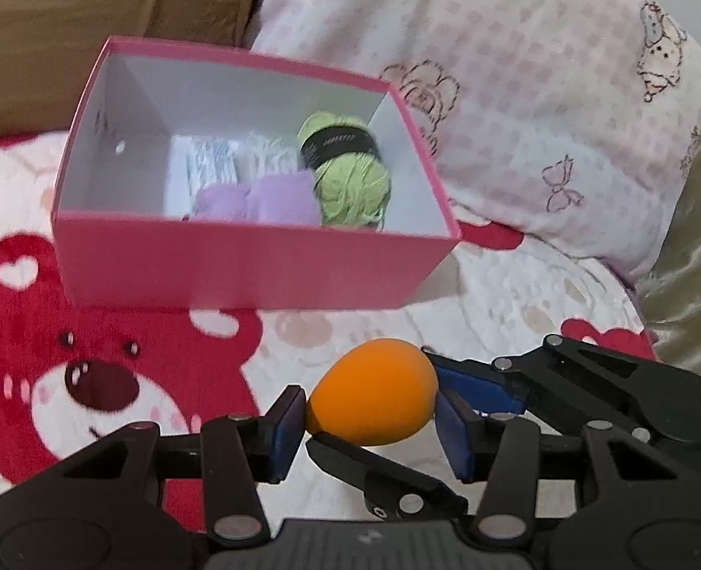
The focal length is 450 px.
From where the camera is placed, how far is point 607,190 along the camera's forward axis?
0.510m

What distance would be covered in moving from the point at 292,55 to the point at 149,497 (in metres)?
0.432

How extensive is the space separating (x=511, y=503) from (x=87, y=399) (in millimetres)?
285

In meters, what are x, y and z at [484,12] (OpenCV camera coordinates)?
(0.139, -0.290, 0.402)

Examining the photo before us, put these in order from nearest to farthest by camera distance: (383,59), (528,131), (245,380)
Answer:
(245,380)
(383,59)
(528,131)

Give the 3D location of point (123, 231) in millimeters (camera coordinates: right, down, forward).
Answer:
(-131, -31, 236)

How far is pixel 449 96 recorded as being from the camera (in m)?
0.459

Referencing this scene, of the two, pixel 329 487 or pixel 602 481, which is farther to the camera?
pixel 329 487

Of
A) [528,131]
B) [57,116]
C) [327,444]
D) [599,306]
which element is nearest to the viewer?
[327,444]

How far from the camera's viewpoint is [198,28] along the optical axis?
359 mm

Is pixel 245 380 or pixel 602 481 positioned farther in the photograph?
pixel 245 380

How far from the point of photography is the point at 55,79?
322mm

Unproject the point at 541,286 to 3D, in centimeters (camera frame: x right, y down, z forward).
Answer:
(22.6, 0.1, 50.3)

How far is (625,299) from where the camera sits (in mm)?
548

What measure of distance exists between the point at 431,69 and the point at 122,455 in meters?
0.471

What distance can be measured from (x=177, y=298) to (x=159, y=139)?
19.4cm

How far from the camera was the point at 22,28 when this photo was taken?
11.11 inches

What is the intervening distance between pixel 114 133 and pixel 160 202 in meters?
0.105

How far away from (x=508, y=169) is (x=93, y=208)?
0.441 m

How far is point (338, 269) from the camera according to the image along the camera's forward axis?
32.9 centimetres

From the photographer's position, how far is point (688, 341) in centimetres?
74.2

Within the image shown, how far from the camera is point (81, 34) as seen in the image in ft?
1.021

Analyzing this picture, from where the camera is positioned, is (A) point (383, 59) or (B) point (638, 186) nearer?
(A) point (383, 59)
